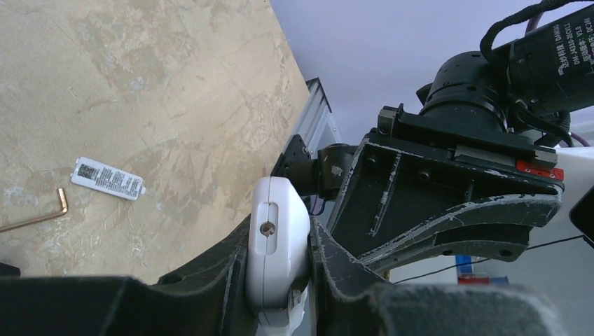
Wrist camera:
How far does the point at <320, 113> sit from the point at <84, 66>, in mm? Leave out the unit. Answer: 524
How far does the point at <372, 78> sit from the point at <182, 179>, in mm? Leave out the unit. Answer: 505
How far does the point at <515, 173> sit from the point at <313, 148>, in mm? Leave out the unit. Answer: 531
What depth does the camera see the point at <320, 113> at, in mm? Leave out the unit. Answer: 729
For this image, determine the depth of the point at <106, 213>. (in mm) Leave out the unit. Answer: 267
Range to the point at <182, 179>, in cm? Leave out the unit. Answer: 34.6
